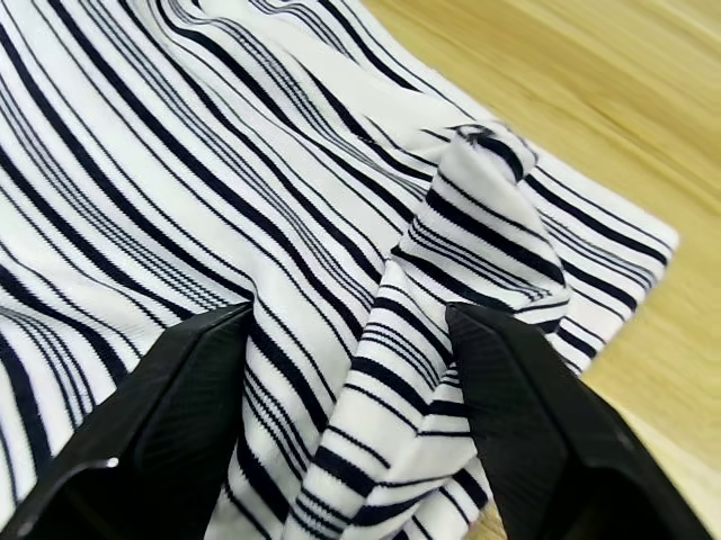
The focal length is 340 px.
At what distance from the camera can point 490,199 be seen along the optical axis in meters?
0.102

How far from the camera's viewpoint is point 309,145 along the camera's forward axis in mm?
123

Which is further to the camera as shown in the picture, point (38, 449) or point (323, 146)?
point (323, 146)

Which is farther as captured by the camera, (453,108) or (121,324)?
(453,108)

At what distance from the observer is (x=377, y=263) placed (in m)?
0.107

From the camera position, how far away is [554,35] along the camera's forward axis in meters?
0.171

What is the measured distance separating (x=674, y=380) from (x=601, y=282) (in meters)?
0.039

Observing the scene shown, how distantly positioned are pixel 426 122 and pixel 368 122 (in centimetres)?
2.2

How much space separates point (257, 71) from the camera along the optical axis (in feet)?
0.424

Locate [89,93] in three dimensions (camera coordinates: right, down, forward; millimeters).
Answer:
(-93, -68, 117)

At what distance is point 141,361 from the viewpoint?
0.213 ft

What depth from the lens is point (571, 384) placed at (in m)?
0.060

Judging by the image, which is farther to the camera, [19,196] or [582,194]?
[582,194]

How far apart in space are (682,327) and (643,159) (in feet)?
0.249

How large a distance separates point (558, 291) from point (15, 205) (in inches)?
6.47

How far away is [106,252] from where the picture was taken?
101mm

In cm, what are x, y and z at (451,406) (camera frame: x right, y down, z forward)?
(2.3, 2.9, 8.6)

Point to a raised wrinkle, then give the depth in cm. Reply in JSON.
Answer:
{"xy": [480, 224], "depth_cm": 10.3}
